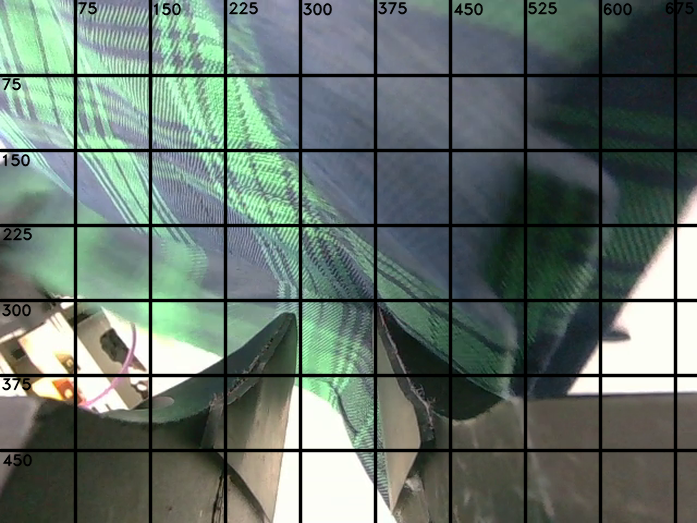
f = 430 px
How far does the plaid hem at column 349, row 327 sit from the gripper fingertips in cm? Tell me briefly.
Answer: Close to 0.5 centimetres.
